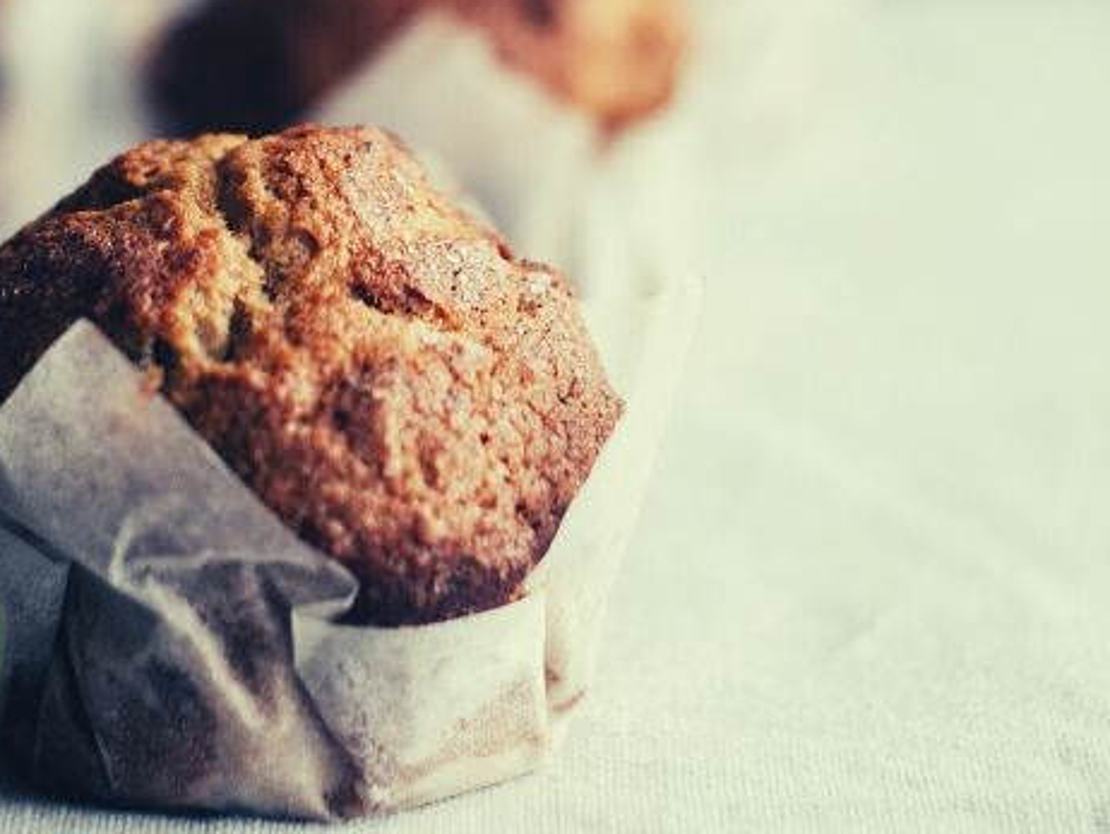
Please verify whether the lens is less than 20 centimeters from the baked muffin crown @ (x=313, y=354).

no

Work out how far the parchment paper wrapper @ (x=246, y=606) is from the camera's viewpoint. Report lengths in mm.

310 millimeters

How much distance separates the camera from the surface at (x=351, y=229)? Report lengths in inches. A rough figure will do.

13 inches

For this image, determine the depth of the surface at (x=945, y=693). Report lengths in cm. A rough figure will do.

36 centimeters

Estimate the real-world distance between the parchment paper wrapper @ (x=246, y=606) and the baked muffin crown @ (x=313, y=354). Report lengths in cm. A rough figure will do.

3 centimeters

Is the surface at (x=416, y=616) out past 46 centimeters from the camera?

no

